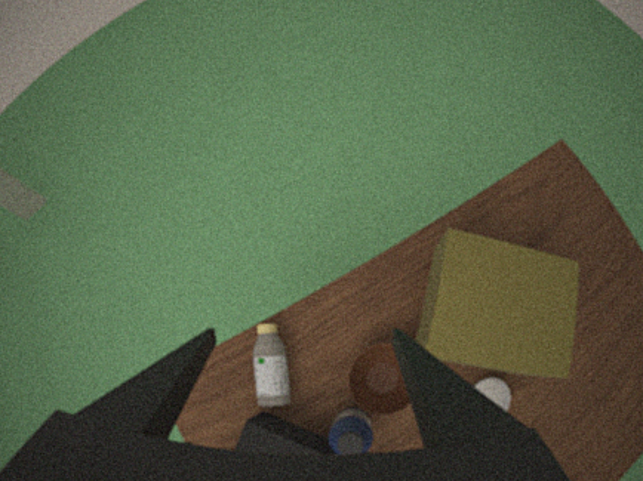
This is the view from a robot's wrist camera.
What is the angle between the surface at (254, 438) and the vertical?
about 90 degrees
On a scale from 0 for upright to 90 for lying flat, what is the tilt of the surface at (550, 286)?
about 90 degrees
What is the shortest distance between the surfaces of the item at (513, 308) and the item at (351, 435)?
about 0.113 metres
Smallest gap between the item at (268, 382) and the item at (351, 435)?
about 0.068 metres
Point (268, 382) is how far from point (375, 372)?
about 0.158 metres
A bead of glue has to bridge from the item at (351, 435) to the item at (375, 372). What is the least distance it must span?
about 0.007 metres
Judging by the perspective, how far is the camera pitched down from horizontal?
about 69 degrees
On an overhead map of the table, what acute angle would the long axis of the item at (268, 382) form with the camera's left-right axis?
about 84 degrees
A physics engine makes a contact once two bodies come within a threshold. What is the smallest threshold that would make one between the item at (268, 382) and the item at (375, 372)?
about 0.088 metres
